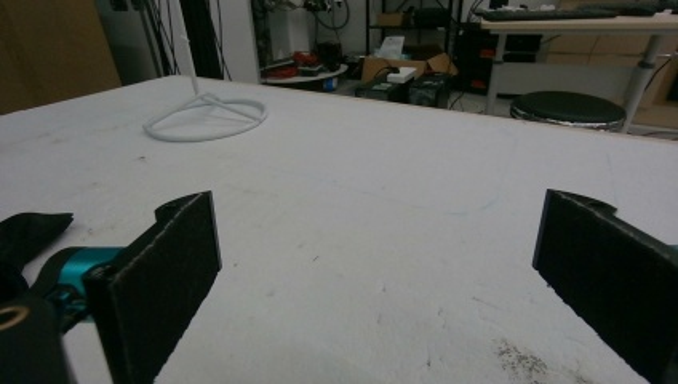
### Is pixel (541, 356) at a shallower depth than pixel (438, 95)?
Yes.

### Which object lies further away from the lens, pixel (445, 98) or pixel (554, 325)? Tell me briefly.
That would be pixel (445, 98).

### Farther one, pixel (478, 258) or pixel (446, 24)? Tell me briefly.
Pixel (446, 24) is more distant.

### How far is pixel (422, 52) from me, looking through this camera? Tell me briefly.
Somewhere near 2.63 meters.

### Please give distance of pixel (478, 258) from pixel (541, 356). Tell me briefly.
Close to 0.06 meters.

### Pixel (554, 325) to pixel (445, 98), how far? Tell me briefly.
approx 1.81 meters

